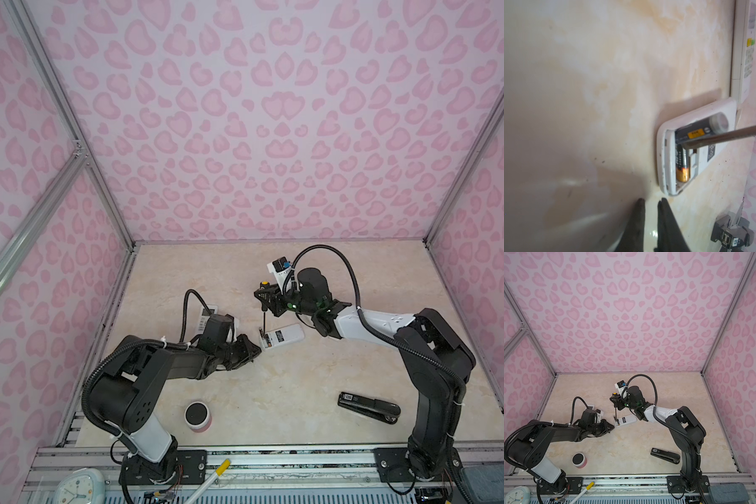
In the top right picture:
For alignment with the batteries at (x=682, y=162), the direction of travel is right.
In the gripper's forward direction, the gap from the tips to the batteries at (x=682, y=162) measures 1.7 centimeters.
